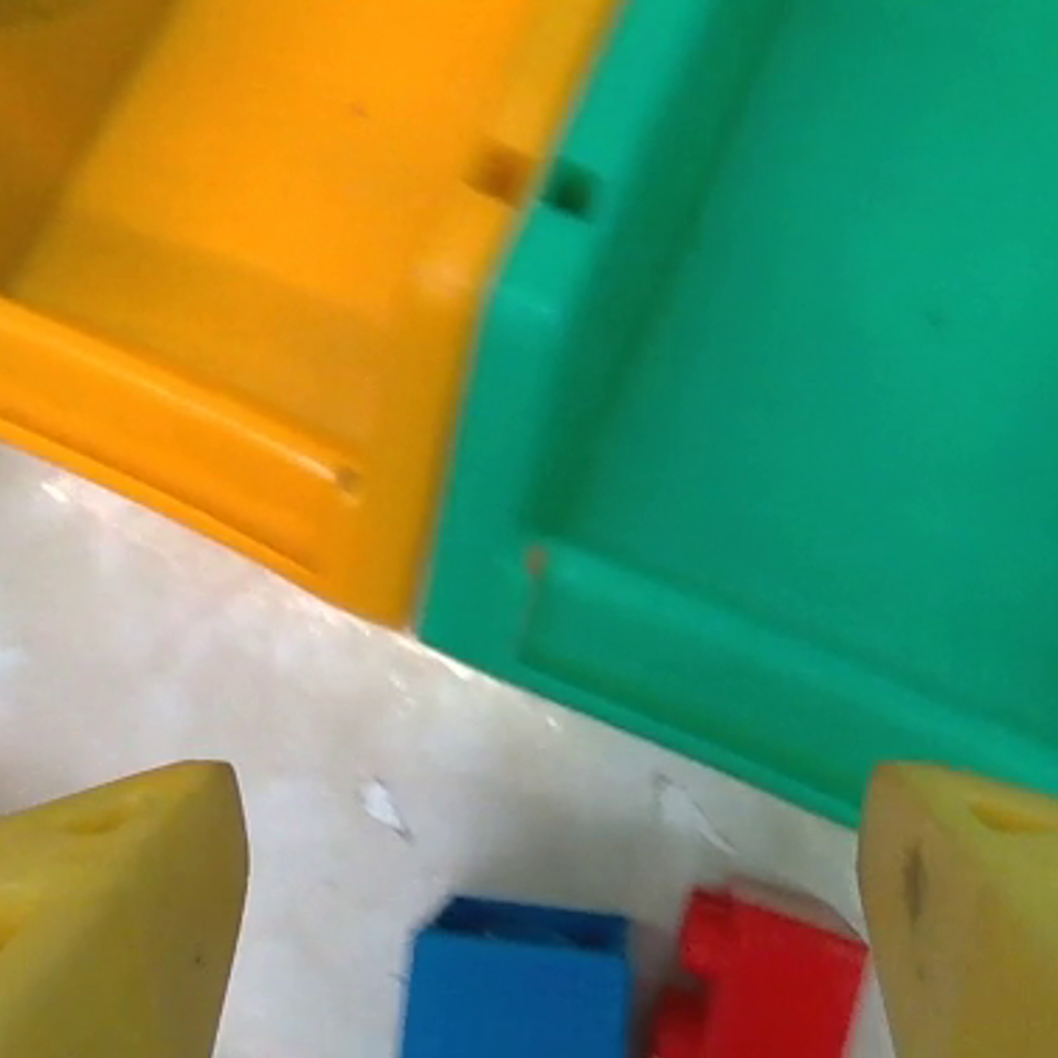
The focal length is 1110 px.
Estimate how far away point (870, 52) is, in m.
0.219
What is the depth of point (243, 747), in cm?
19.8
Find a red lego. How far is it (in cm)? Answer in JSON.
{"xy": [775, 958], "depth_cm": 15.4}
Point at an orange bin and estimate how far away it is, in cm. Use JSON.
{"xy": [142, 52], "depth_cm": 23.0}
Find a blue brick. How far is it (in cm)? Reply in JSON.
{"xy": [510, 980], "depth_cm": 15.6}
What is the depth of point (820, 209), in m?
0.211
